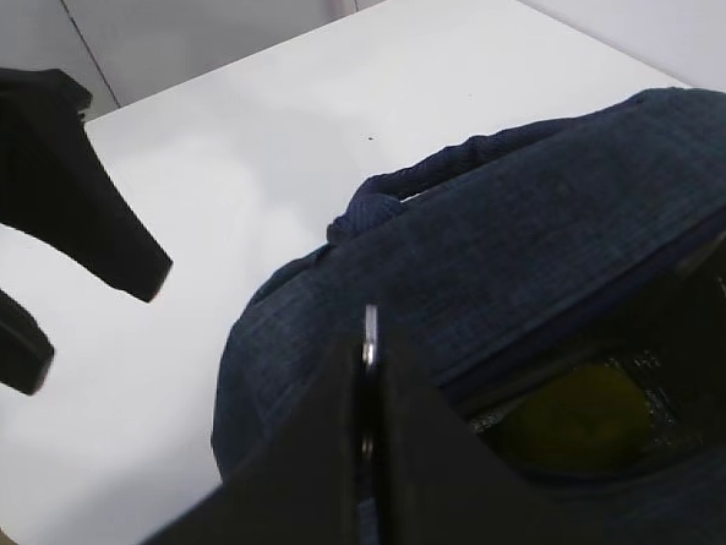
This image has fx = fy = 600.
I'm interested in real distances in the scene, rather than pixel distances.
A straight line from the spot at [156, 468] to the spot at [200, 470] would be three centimetres long.
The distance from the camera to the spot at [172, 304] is forty-five centimetres.
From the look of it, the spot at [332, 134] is fifty-seven centimetres from the camera.
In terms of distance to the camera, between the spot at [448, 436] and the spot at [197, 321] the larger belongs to the spot at [197, 321].
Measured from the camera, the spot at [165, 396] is forty centimetres away.
